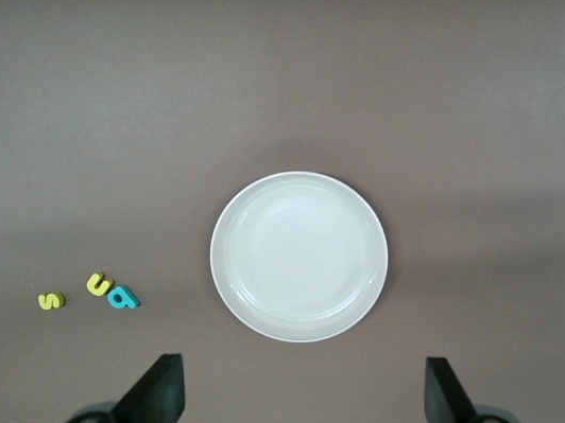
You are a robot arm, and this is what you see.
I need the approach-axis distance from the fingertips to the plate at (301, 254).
About 31.7 cm.
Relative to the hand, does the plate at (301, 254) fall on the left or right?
Should be left.
